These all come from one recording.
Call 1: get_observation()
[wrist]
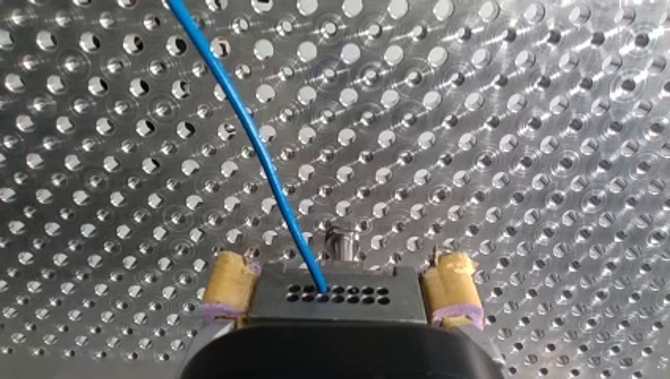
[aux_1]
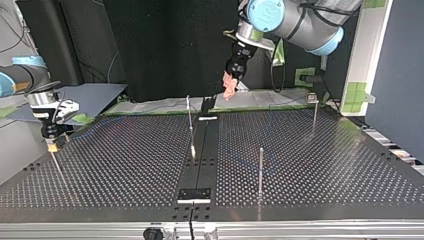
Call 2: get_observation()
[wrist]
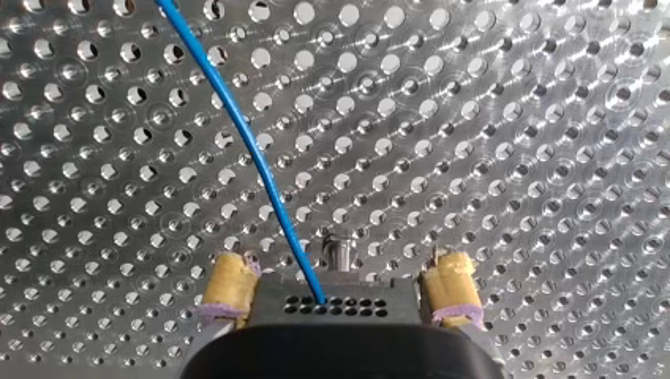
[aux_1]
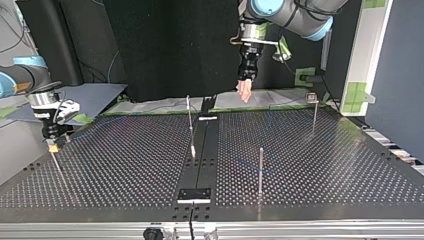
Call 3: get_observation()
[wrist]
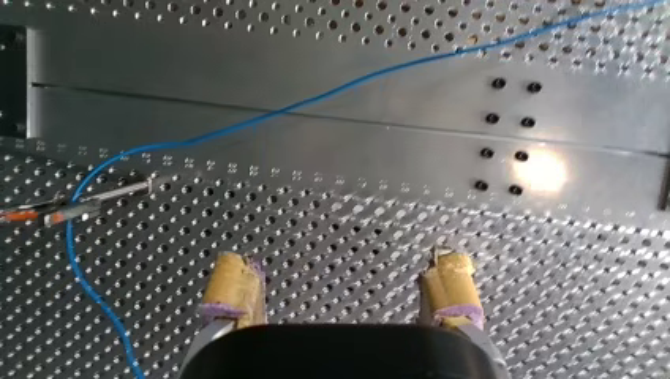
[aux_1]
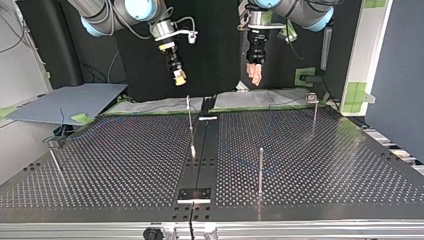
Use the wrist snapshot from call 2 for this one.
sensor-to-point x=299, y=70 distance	22.3 cm
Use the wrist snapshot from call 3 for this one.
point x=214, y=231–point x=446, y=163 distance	22.3 cm
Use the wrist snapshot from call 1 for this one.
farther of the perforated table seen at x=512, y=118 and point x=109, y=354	point x=109, y=354
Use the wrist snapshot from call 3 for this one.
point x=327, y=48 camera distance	41.4 cm
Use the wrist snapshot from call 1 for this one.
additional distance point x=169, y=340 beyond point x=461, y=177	5.1 cm
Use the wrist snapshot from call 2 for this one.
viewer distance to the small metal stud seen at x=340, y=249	25.3 cm
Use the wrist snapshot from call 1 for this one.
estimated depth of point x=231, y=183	25.0 cm
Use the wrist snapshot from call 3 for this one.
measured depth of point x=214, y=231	44.7 cm
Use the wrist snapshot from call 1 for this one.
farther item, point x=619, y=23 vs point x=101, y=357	point x=101, y=357
